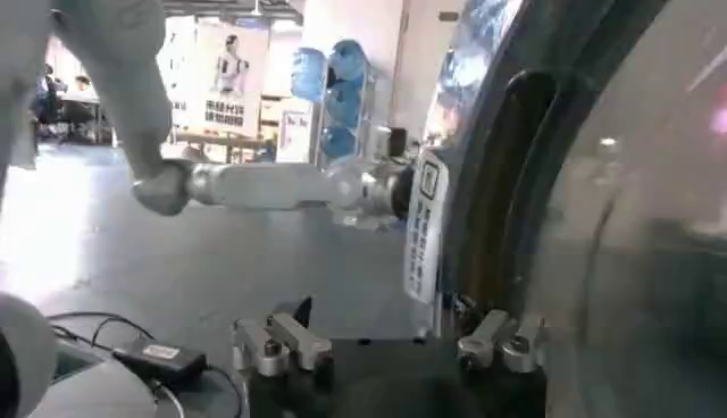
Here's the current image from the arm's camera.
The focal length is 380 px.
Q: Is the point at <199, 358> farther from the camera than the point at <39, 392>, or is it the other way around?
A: point at <199, 358>
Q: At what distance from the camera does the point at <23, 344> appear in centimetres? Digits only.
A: 33.6
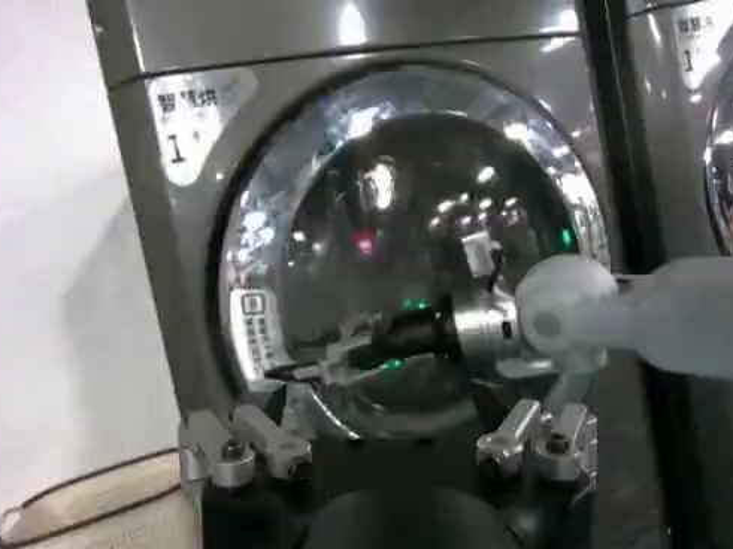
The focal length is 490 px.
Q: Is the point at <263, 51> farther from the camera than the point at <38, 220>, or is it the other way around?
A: point at <38, 220>
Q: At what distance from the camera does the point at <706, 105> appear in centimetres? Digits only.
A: 79.0
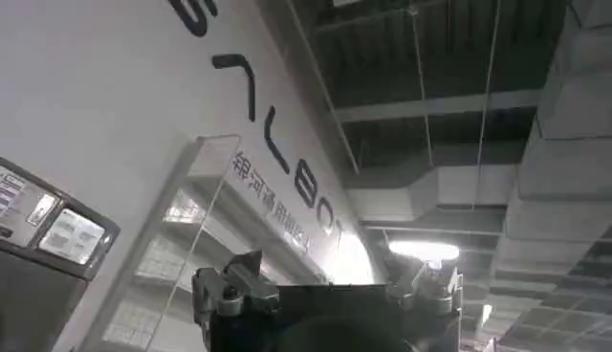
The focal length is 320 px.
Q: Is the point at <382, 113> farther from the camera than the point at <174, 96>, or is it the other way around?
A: point at <382, 113>
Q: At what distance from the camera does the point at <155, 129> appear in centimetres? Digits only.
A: 190.4
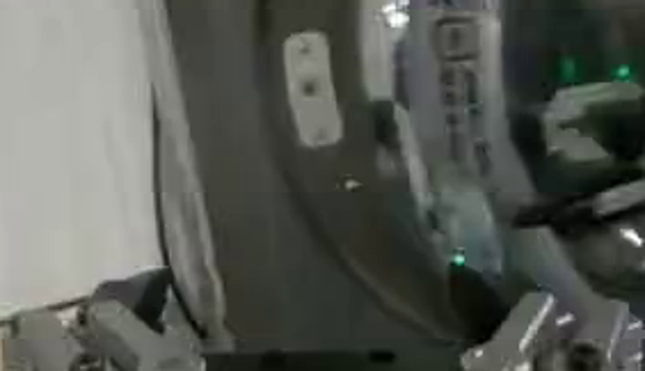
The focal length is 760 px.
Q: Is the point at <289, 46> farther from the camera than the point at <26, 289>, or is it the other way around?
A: point at <26, 289>
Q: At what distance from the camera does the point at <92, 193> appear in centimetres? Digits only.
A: 146.0
